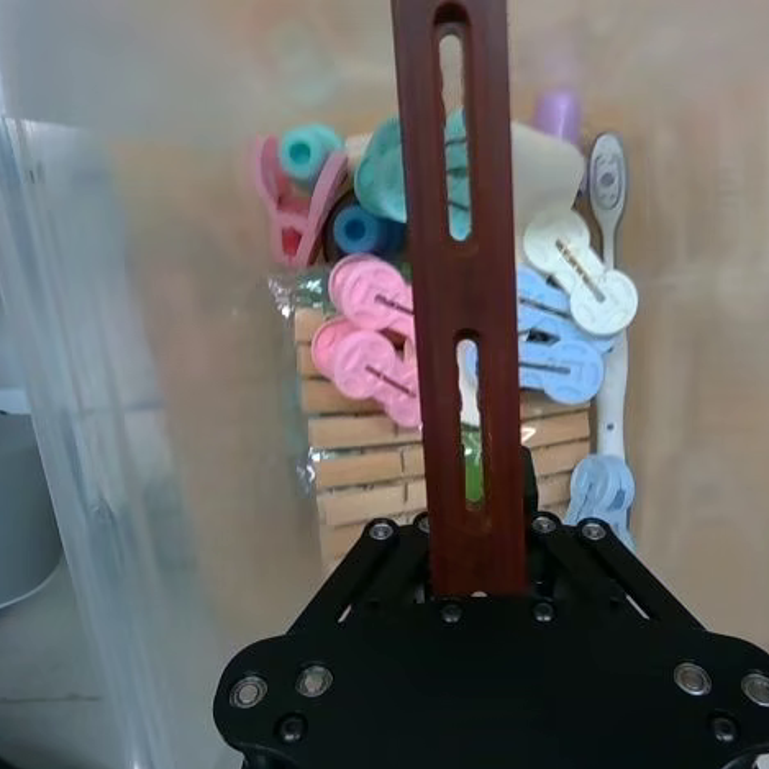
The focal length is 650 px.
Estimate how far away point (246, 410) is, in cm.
30.8
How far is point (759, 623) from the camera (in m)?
0.340
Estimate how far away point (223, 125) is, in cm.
27.9
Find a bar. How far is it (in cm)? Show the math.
Pixel: (456, 295)
Endpoints: (416, 300), (514, 295)
Apparent span = sqrt((514 - 416)^2 + (300 - 295)^2) = 98 px
Real span: about 2.0 cm
Distance = focal length * real span / apparent span = 650 * 2.0 / 98 = 13.3 cm
